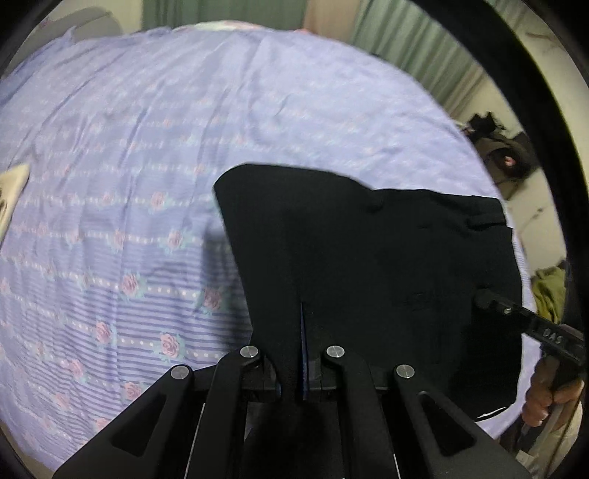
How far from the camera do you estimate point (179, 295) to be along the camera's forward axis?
0.675 feet

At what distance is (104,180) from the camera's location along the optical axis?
0.231 m

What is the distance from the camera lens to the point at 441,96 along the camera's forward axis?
61.75 inches

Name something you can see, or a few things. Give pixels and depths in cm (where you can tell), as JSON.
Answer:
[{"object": "floral bedsheet", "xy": [129, 154], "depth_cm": 25.6}, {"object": "black pants", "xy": [353, 265]}]

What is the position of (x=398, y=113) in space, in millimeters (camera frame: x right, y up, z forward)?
(316, 399, 522)

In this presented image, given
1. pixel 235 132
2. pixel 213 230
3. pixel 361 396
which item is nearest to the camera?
pixel 361 396

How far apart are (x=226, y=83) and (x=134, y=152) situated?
258 millimetres

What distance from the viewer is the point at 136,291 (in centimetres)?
19.4

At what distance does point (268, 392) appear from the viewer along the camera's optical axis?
6.9 centimetres

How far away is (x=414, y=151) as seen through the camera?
43.8cm

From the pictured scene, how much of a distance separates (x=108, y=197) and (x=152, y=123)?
0.525 ft

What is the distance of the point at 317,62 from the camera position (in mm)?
563

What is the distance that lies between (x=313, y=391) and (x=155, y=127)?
0.408 metres

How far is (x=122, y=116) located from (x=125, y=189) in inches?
8.29

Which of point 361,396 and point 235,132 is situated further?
point 235,132

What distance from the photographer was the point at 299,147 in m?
0.328

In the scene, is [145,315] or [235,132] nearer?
[145,315]

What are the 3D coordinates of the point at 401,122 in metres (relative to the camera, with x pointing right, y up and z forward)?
(0.302, 0.348, 0.494)
